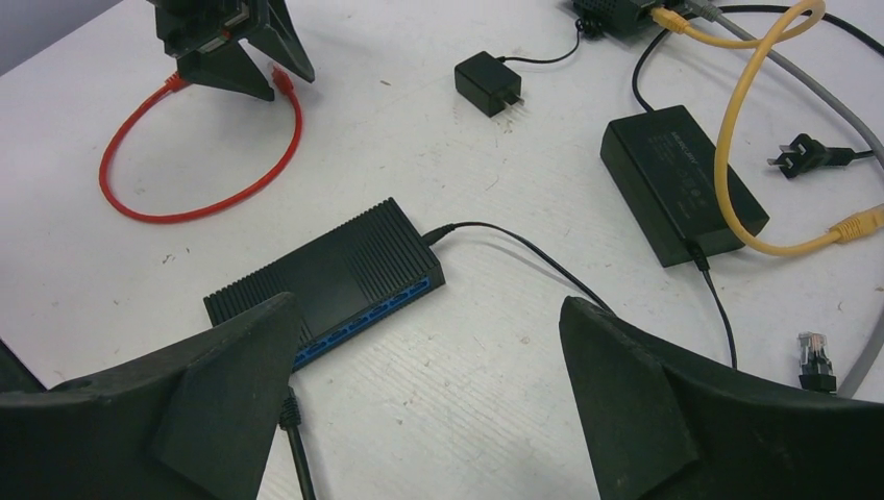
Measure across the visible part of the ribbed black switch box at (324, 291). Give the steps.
Actual span ≈ 6.9 cm
Edges: (301, 247), (350, 338)
Apparent span = √((350 - 301)² + (338 - 247)²) = 103 px
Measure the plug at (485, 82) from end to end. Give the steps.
Actual span ≈ 5.7 cm
Edges: (461, 62), (513, 104)
Apparent span = √((513 - 461)² + (104 - 62)²) = 67 px
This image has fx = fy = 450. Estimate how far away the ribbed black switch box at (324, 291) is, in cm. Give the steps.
Distance from the camera = focal length · actual span / apparent span = 450 · 6.9 / 103 = 30.1 cm
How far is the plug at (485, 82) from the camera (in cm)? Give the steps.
Distance from the camera = focal length · actual span / apparent span = 450 · 5.7 / 67 = 38.3 cm
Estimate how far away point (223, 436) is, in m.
0.095
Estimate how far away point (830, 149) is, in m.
0.312
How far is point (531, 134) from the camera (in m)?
0.368
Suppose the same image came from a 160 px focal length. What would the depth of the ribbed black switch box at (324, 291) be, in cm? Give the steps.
Distance from the camera = focal length · actual span / apparent span = 160 · 6.9 / 103 = 10.7 cm
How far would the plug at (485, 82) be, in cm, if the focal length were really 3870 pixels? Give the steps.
Distance from the camera = focal length · actual span / apparent span = 3870 · 5.7 / 67 = 329.2 cm
